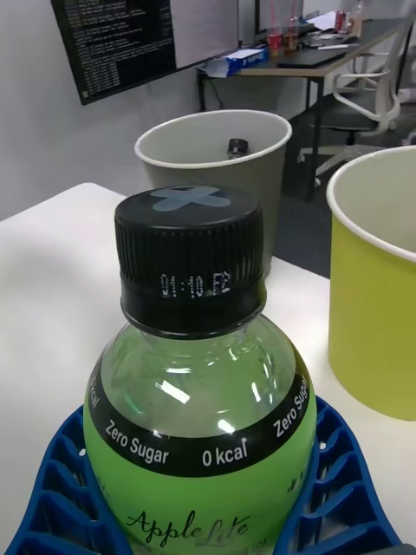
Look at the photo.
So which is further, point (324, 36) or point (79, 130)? Point (324, 36)
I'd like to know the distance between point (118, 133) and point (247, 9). 1.21 m
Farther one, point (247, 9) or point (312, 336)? Point (247, 9)
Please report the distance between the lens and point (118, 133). 1.92 m
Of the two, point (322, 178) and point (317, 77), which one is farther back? Point (322, 178)
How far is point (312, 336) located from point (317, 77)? 1.71 m
